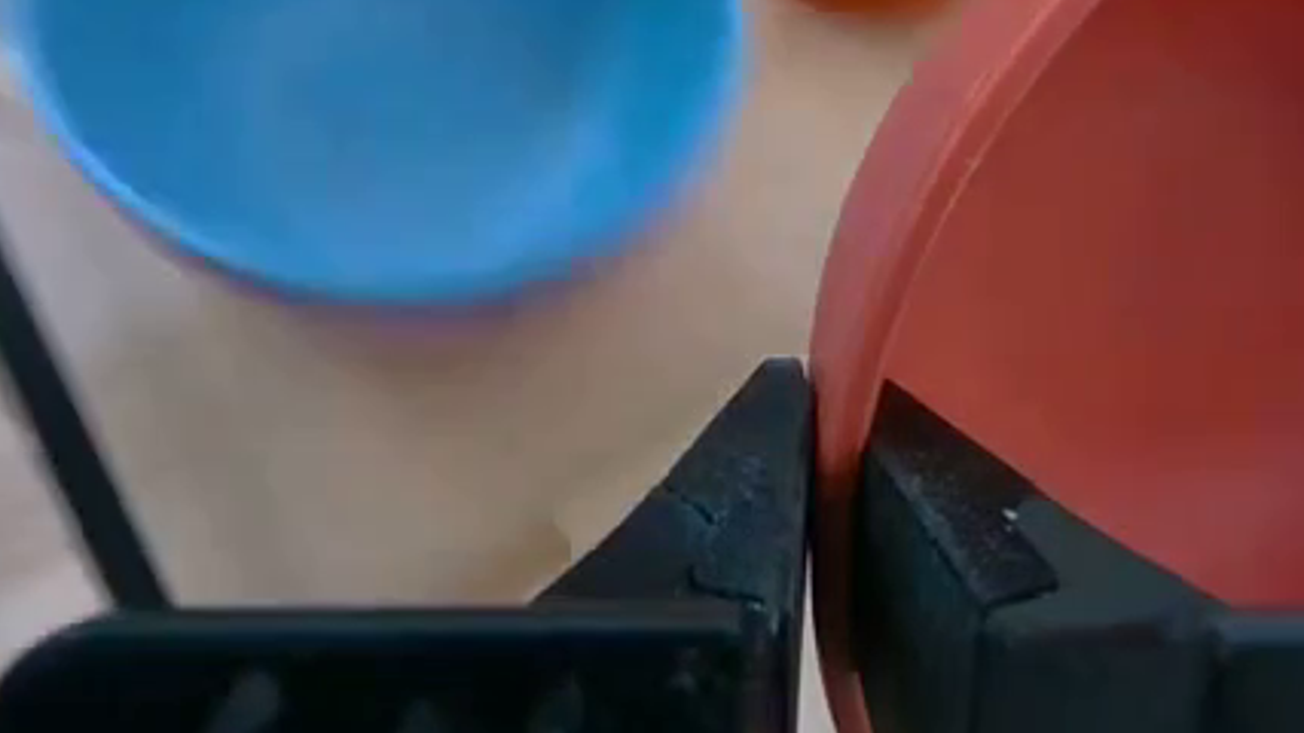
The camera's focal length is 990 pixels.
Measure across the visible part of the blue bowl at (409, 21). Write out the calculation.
Real span: about 15.0 cm
Edges: (19, 21), (737, 21)
Span in pixels = 737 - 19 = 718 px
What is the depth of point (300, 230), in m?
0.247
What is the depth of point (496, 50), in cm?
27.3
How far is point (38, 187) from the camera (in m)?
0.271
